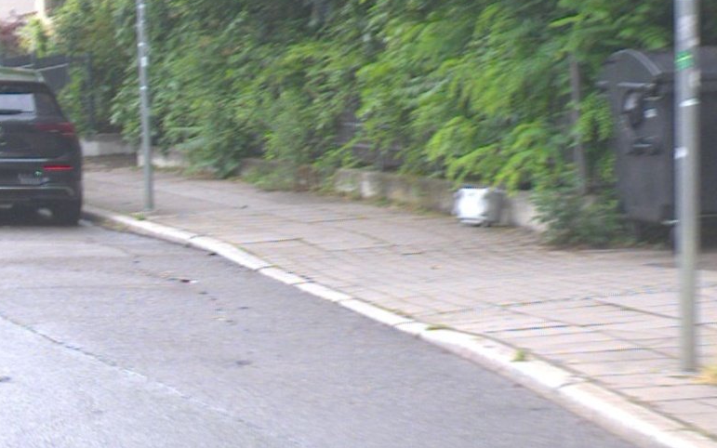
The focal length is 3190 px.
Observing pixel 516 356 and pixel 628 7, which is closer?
pixel 516 356

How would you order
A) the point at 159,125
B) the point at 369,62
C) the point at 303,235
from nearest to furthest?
the point at 303,235
the point at 369,62
the point at 159,125

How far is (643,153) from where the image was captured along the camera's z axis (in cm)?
2286

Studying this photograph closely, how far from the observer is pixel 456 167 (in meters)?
25.2

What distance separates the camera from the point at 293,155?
111ft

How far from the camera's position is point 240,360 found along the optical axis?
17.8m

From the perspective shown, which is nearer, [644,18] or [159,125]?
[644,18]

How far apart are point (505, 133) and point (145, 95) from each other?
1822cm

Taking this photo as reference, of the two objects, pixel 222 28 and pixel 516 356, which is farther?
pixel 222 28

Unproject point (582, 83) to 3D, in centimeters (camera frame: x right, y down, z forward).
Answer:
(167, -104, 2380)

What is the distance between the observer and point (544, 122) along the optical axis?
81.2 ft

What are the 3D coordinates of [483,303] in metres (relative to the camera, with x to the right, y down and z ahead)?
(0.83, 0.53, 21.22)

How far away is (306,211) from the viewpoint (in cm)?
3187

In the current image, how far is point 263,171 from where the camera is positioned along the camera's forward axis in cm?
3499

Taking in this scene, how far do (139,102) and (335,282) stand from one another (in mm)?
19921

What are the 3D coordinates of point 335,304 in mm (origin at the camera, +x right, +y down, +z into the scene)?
(-156, 544, 21819)

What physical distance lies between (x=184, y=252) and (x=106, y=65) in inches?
835

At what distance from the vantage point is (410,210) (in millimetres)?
29073

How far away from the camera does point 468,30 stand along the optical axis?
91.6 feet

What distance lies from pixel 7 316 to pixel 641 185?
4843 millimetres

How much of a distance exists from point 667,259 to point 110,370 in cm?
733

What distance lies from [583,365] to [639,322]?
2747mm

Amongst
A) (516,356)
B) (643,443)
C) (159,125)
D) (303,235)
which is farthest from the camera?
(159,125)
